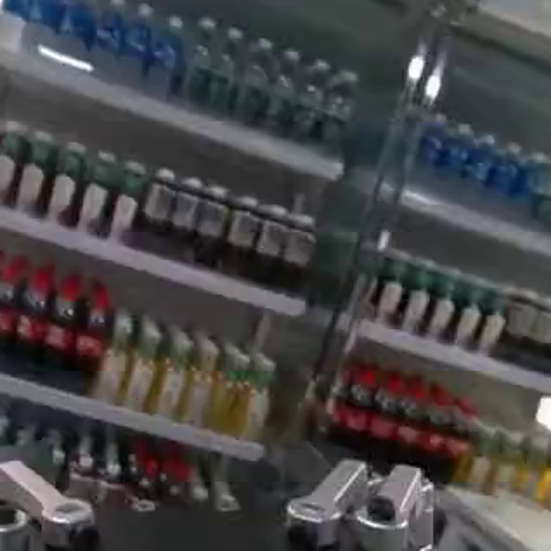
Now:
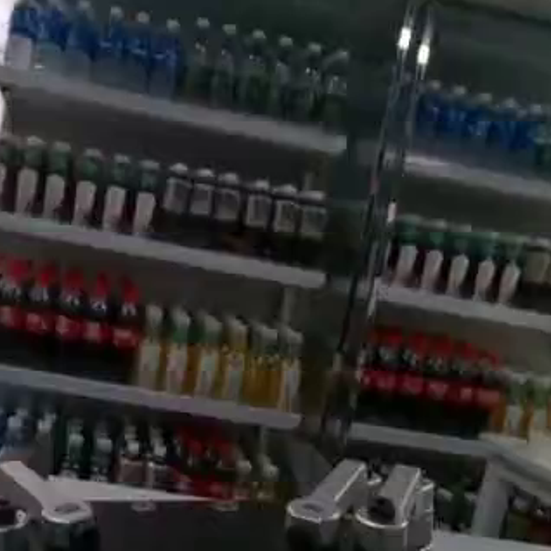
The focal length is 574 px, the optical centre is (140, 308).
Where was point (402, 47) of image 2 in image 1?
[412, 76]
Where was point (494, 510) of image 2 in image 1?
out of view
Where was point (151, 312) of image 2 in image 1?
[120, 322]
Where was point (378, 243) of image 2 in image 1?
[364, 276]
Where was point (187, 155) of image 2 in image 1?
[176, 161]
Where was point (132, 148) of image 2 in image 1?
[118, 147]
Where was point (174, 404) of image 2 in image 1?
[134, 421]
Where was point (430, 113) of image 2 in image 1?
[432, 148]
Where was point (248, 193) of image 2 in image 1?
[235, 209]
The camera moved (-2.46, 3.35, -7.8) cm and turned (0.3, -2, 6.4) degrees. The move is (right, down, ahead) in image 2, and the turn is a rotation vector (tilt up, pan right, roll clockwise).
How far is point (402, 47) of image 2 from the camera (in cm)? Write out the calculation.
Match in image 1: (412, 76)
Lens distortion: small
Without the rotation = (412, 76) rotated by (-0.3, 2, -6.4) degrees = (408, 45)
Parallax in x = 408 - 402 = 6 px, too small to triangulate
Depth: about 127.8 cm
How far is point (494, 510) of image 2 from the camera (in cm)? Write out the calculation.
Match in image 1: out of view, so can't triangulate
Depth: about 129.9 cm
